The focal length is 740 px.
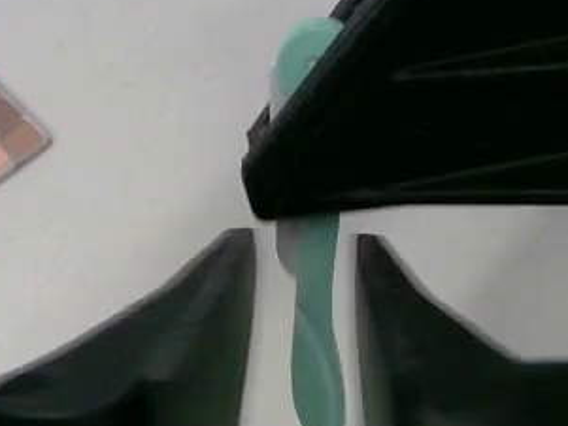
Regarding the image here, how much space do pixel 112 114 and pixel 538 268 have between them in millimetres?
266

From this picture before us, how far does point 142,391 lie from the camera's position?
0.244 feet

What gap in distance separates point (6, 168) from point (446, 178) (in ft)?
1.176

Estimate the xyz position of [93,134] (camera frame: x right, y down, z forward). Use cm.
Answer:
(-11.2, -4.7, 44.3)

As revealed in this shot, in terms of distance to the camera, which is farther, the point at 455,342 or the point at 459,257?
the point at 459,257

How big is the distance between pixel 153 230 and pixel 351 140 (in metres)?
0.311

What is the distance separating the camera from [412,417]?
66 millimetres

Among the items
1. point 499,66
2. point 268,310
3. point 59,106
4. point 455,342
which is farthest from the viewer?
point 59,106

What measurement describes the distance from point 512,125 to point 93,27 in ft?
1.341

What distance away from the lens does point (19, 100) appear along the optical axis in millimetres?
452

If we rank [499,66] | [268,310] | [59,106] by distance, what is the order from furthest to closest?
[59,106] → [268,310] → [499,66]

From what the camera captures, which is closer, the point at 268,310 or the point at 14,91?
the point at 268,310

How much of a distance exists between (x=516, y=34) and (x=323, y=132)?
0.110ft

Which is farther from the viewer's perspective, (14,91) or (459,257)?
(14,91)

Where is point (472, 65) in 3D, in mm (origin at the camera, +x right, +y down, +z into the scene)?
(29, -23, 110)

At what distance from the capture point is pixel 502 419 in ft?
0.135

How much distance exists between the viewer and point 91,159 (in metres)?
0.436

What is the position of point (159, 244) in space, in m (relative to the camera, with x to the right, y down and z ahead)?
(-0.068, 0.017, 0.414)

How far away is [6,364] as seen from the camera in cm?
38.7

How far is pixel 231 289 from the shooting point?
0.425 ft

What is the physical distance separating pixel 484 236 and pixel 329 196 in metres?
0.313

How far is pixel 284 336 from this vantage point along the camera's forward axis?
394 mm

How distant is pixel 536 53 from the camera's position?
10.8cm
